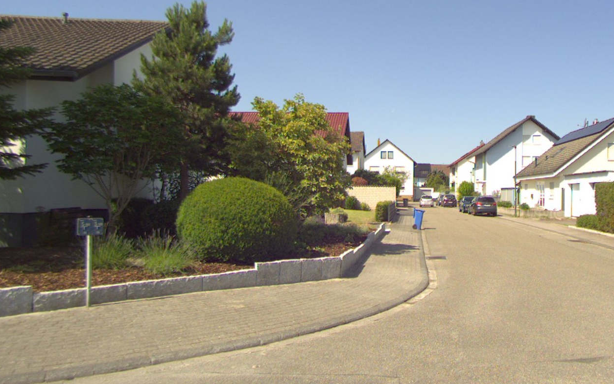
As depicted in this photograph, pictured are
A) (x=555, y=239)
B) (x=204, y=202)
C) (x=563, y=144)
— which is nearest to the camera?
(x=204, y=202)

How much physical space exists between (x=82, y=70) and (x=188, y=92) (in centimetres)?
282

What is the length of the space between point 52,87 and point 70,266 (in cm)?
690

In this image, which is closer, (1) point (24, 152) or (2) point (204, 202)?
(2) point (204, 202)

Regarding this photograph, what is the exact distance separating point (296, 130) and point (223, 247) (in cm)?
431

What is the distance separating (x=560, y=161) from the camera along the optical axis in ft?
114

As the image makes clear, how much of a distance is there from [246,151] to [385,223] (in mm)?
11985

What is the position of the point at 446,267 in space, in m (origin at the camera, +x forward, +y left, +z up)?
(9.89, -2.94, -1.53)

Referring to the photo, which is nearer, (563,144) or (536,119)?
(563,144)

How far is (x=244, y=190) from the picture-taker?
28.9ft

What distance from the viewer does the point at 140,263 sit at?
25.6 feet

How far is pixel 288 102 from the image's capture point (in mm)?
12272

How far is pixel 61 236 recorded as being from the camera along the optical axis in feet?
34.7

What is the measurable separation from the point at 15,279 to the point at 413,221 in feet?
56.1

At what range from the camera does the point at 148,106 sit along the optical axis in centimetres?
1006

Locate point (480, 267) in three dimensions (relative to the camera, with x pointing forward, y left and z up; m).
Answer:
(10.02, -3.73, -1.55)

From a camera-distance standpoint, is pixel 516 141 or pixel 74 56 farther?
pixel 516 141

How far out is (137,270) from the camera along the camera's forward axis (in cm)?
772

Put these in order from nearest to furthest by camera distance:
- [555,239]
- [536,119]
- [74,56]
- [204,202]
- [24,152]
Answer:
[204,202], [24,152], [74,56], [555,239], [536,119]

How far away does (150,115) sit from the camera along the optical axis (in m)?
10.1

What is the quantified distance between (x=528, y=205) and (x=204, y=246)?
3686 cm

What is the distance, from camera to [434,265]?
1024cm

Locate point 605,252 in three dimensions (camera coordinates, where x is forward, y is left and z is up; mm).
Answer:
(12509, -8265, -1607)
